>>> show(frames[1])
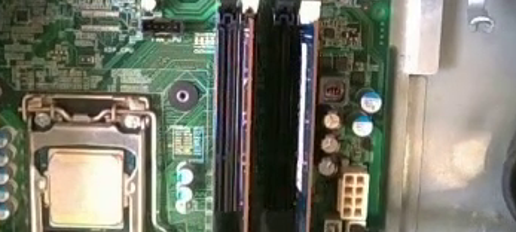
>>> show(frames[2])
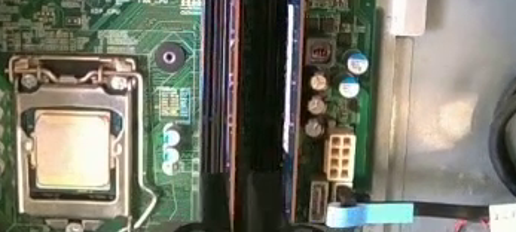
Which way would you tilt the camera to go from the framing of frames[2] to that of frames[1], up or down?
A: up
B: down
A
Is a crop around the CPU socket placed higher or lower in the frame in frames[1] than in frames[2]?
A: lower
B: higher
A
